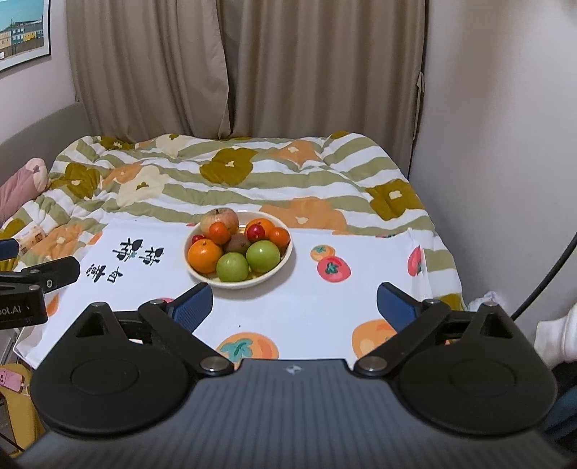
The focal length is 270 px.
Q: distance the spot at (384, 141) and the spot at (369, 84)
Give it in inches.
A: 14.1
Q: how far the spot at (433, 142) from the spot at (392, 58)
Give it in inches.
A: 19.8
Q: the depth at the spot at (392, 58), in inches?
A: 45.8
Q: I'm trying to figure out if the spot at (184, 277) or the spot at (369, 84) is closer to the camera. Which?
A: spot at (184, 277)
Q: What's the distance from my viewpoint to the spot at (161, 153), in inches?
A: 52.9
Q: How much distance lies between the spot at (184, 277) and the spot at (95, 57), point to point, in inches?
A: 66.9
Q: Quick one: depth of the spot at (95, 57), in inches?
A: 44.0
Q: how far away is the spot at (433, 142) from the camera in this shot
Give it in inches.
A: 46.0
